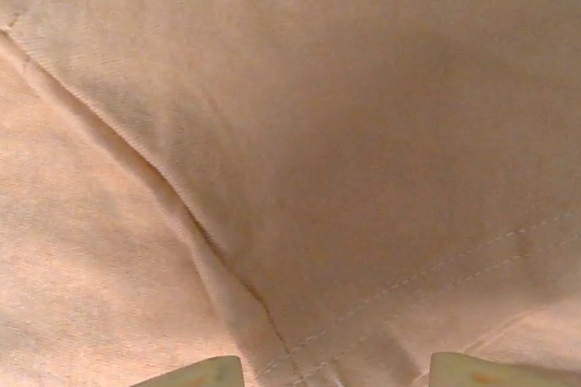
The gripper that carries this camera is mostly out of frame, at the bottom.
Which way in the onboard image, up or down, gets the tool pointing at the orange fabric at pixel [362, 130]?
up
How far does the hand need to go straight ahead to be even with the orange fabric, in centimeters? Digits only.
4.1
